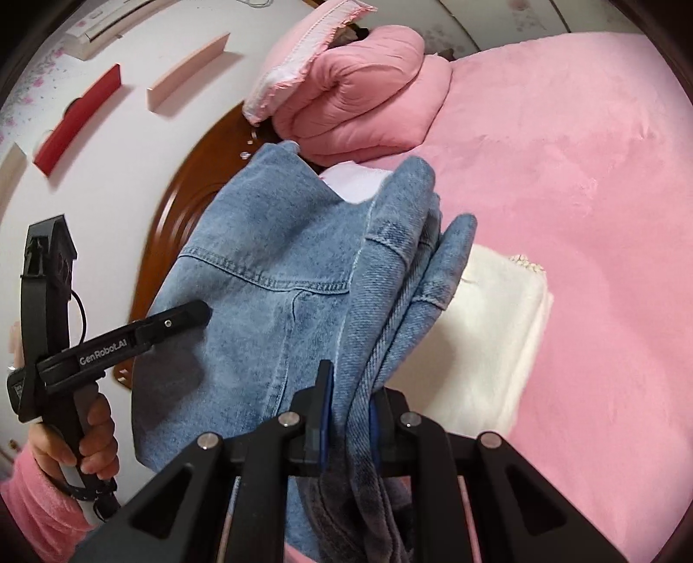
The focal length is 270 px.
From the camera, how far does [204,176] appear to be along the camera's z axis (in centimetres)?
75.9

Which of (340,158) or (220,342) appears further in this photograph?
(340,158)

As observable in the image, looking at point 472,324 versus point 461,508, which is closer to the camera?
point 461,508

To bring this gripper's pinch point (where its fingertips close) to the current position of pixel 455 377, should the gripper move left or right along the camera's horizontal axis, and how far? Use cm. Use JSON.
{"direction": "right", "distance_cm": 10.4}

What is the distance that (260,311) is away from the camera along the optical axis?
0.505 ft

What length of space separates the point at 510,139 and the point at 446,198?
19.8 cm

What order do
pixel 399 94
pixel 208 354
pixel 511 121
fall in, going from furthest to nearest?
pixel 399 94 → pixel 511 121 → pixel 208 354

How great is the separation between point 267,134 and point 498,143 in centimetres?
81.1

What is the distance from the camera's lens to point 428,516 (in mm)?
39

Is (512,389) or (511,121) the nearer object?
(512,389)

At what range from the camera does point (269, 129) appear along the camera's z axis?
845mm

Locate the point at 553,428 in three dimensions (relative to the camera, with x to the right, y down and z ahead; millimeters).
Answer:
(205, 132, 181)

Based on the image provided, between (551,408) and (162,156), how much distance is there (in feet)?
3.956

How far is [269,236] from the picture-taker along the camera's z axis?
6.46 inches

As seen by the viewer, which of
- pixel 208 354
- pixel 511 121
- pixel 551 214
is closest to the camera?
pixel 208 354

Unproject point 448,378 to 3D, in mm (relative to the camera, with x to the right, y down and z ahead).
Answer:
(99, 82, 244)

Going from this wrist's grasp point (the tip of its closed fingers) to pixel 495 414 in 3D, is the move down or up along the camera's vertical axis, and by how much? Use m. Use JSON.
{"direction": "down", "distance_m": 0.070}

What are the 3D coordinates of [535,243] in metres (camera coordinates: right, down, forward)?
(0.248, -0.071, 0.285)

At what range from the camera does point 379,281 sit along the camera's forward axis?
9.6 cm

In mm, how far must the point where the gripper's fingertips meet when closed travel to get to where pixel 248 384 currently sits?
61

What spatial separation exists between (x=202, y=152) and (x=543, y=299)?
41.03 inches

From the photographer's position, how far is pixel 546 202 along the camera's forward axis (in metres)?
0.288

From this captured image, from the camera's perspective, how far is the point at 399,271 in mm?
97

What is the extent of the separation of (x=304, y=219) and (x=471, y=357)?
0.655ft

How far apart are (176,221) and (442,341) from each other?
86.7 centimetres

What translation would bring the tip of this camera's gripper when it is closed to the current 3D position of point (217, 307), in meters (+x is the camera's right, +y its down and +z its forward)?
(-0.083, -0.029, 0.023)

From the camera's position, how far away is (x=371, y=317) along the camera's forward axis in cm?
9.4
